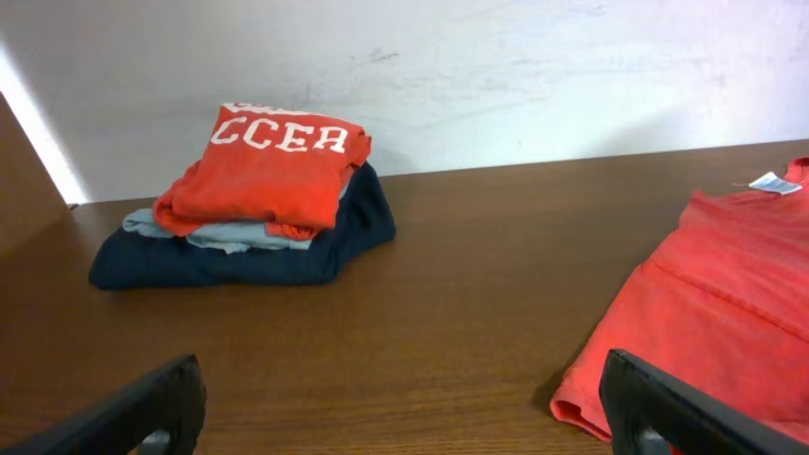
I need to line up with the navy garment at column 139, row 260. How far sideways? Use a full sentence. The lateral offset of the navy garment at column 139, row 260 from the gripper fingertips is 10.6 in to the left.
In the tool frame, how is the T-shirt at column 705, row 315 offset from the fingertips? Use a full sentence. The gripper should go 9.4 in to the right, 5.2 in down and 7.5 in forward.
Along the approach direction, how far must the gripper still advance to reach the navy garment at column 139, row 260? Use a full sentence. The forward offset of the navy garment at column 139, row 260 from the gripper's fingertips along the gripper's axis is 11.1 in.
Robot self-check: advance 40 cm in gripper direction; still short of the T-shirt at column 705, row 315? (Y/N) N.
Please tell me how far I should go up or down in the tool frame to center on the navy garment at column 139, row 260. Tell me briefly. It's 5.4 in down in the gripper's frame.
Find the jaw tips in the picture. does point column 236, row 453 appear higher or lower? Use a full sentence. In the picture, point column 236, row 453 appears lower than the jaw tips.
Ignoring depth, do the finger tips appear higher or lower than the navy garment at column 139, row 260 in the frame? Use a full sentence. In the frame, the finger tips appear lower than the navy garment at column 139, row 260.
